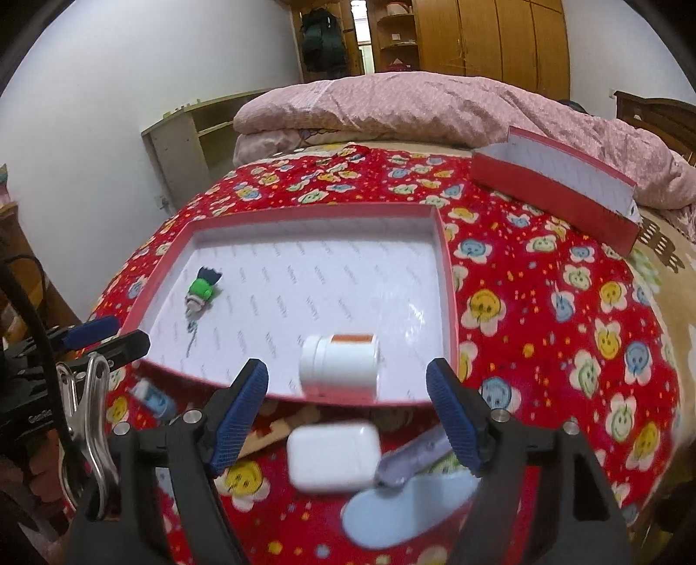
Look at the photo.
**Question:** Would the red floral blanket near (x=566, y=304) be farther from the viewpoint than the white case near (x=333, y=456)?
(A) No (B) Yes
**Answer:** (B) Yes

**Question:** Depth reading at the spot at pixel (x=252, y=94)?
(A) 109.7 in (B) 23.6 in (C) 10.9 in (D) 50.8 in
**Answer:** (D) 50.8 in

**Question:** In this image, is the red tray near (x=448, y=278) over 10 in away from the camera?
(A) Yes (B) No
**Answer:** (B) No

